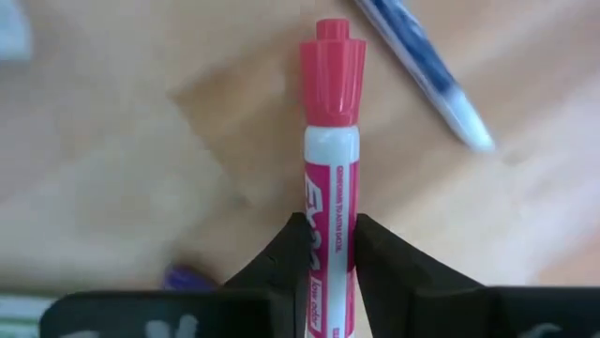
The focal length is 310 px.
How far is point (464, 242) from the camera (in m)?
0.145
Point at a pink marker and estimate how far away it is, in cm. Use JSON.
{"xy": [332, 54], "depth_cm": 7.9}
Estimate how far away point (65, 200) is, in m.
0.090
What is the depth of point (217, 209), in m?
0.104
